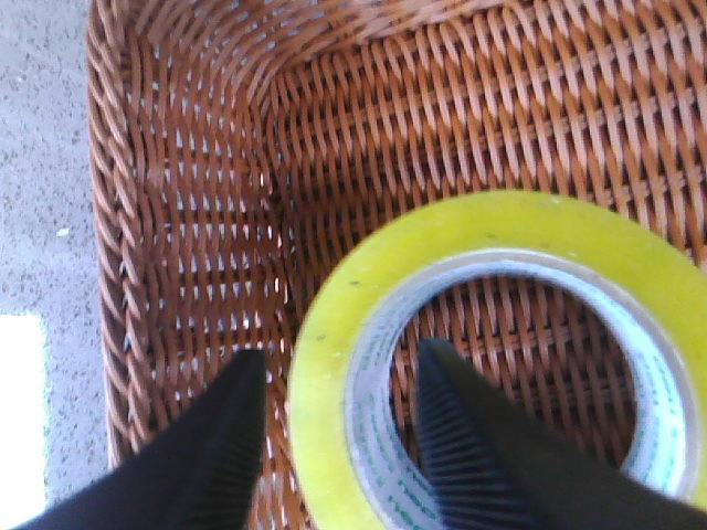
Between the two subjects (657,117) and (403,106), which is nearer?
(657,117)

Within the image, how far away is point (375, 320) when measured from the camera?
15.8 cm

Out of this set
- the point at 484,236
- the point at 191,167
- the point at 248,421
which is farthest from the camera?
the point at 191,167

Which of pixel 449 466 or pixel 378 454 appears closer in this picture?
pixel 449 466

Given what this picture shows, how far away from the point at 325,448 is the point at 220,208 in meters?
0.09

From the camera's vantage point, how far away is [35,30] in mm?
290

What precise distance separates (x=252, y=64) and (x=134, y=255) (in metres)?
0.10

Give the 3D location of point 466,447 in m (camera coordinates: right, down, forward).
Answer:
(0.018, 0.033, 0.087)

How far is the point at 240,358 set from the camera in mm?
110

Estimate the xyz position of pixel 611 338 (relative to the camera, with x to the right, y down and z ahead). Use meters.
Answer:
(0.084, 0.032, 0.179)

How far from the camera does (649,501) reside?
6.5cm

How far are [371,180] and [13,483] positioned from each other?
221 millimetres

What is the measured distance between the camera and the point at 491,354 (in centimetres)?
19.0

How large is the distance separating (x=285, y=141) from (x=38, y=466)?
190 mm

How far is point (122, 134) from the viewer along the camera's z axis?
0.18 metres

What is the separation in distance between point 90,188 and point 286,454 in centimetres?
16.1

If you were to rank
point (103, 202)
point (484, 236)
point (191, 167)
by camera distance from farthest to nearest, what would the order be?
point (191, 167), point (103, 202), point (484, 236)

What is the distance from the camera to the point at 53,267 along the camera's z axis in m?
0.27

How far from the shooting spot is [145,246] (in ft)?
0.58

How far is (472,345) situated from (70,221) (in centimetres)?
20.1

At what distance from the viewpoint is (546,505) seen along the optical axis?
6.4 centimetres

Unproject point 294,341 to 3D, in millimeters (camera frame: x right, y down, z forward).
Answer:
(-23, 39, 210)

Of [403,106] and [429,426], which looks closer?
[429,426]
